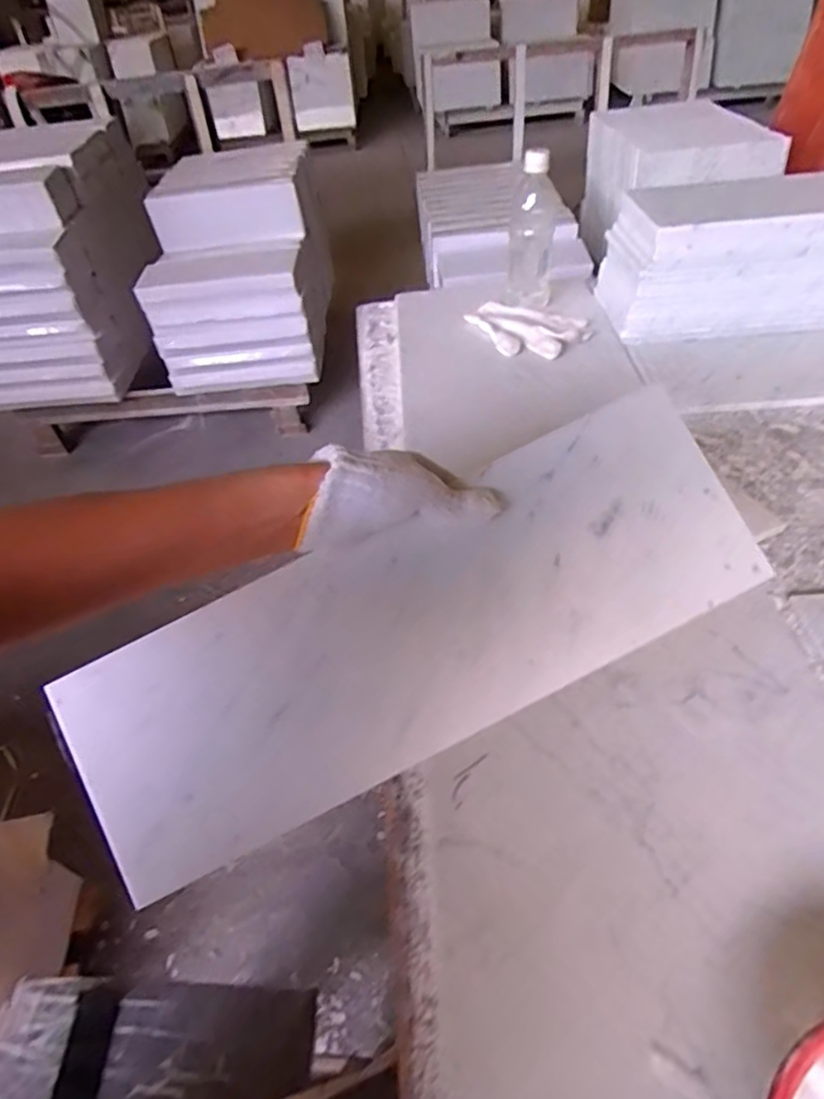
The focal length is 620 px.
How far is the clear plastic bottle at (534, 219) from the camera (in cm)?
85.8
